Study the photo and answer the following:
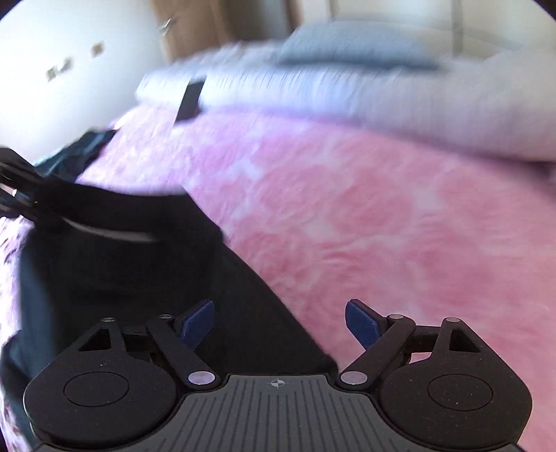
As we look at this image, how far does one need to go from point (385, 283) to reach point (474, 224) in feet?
0.515

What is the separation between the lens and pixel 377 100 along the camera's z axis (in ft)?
1.353

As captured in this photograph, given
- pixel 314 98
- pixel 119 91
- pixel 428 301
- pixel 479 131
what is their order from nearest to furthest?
pixel 428 301
pixel 479 131
pixel 314 98
pixel 119 91

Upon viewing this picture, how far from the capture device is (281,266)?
276 millimetres

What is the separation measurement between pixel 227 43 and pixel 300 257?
2.356 meters

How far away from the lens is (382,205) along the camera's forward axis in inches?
12.08

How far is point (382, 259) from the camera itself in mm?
256

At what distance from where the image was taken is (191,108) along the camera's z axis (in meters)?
0.713

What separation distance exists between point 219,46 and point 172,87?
4.655 feet

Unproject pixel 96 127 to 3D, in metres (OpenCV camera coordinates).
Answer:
(-1.369, -0.842, 1.445)

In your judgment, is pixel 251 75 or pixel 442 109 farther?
pixel 251 75

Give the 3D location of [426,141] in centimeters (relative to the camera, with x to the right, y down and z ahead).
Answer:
(26.8, -17.9, 39.4)

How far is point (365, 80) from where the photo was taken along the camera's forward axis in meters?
0.423

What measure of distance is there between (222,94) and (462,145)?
0.608 m

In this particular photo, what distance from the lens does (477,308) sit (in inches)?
7.63

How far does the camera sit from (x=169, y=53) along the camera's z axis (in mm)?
1573

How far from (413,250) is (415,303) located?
64 millimetres

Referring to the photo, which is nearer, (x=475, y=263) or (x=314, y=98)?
(x=475, y=263)

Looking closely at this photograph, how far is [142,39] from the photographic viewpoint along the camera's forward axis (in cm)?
133.7

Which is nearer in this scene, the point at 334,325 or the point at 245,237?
the point at 334,325

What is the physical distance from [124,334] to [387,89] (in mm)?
524

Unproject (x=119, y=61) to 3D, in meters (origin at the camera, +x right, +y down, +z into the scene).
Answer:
(-1.199, -1.331, 1.311)

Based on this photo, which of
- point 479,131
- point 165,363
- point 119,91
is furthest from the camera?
point 119,91
